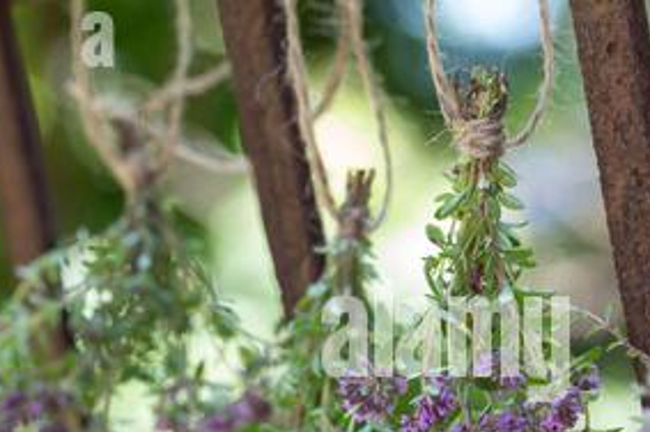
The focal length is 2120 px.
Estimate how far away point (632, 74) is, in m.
0.53
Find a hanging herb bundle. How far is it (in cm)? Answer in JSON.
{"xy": [494, 382], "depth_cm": 52.9}
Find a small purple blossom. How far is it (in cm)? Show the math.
Pixel: (370, 396)
Edge pixels: (341, 396), (405, 391)
Apparent size = sqrt((405 - 341)^2 + (396 - 391)^2) = 64 px
True size: about 1.5 cm
Depth = focal length * true size / apparent size = 2120 * 1.5 / 64 = 49.7 cm
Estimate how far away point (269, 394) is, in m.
0.51
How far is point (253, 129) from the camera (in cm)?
60.6
